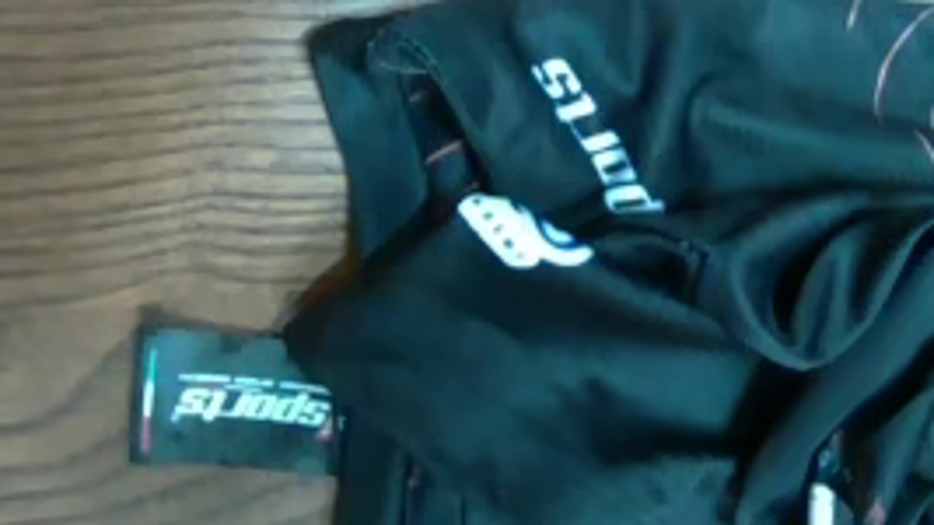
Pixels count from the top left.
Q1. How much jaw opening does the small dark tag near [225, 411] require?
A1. 3 cm

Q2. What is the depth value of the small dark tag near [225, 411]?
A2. 25 cm

